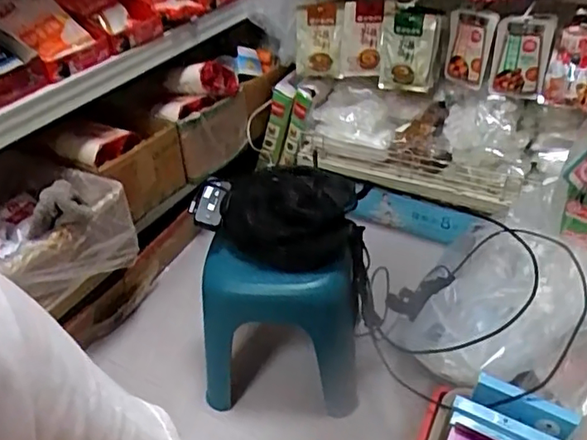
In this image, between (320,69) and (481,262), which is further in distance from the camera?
(320,69)

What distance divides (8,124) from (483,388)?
1082 millimetres

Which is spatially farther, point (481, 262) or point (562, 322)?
point (481, 262)

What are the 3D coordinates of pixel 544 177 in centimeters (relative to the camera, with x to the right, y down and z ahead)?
(52.9, -9.0, 121.2)

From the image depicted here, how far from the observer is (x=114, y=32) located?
1.120 m

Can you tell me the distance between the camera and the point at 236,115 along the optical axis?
1409 millimetres

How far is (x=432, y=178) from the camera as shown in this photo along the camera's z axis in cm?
137.2

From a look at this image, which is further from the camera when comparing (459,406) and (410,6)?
(410,6)

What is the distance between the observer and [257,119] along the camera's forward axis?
1.537 meters

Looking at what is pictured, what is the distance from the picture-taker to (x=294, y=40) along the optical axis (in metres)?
1.344

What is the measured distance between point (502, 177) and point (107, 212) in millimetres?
835

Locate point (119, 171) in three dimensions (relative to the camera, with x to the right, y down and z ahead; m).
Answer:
(-0.372, -0.104, 1.230)

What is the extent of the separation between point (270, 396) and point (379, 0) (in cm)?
84.4

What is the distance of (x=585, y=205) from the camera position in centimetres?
93.7

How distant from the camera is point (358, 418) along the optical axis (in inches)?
42.35

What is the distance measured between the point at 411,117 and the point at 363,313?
0.570 m

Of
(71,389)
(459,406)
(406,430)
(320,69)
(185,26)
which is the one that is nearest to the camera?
(71,389)

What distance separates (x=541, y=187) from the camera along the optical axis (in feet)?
3.859

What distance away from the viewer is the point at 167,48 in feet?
4.011

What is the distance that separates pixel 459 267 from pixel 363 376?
11.19 inches

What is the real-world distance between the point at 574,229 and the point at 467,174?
1.197ft

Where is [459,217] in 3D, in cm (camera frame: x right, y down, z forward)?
(40.0, -0.7, 138.6)

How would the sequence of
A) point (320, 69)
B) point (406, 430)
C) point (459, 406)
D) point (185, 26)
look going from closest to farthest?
point (459, 406)
point (406, 430)
point (185, 26)
point (320, 69)
